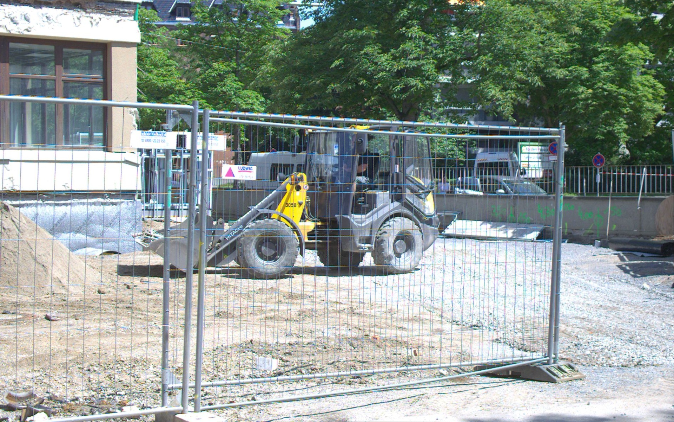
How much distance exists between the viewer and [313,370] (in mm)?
9343

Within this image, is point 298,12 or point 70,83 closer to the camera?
point 70,83

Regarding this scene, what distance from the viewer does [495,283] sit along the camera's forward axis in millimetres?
18549

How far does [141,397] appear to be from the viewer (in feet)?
28.6

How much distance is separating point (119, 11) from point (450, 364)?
2002cm

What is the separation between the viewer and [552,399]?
8.85m

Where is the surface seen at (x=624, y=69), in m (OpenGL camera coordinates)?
(12.92, 6.07, -53.60)

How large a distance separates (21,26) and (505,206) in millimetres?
13177

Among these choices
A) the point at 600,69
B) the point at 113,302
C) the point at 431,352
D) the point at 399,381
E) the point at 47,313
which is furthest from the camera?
the point at 600,69

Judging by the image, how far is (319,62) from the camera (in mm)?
38783

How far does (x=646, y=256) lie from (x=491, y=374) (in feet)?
45.5

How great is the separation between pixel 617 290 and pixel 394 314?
434cm

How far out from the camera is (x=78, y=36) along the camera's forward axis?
27.7 m

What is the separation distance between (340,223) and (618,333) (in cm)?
762

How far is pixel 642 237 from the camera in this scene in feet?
93.1

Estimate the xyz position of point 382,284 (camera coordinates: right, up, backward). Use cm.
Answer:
(73, -116, -1824)

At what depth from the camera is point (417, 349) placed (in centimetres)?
1166

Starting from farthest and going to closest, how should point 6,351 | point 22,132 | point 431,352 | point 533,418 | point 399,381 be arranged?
1. point 22,132
2. point 431,352
3. point 6,351
4. point 399,381
5. point 533,418

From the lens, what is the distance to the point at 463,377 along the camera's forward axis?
32.2 feet

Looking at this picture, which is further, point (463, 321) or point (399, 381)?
point (463, 321)

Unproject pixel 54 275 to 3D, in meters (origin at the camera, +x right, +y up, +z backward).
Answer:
(-3.78, -0.92, -16.22)

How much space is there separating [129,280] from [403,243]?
15.4 feet

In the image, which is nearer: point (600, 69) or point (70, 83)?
point (70, 83)
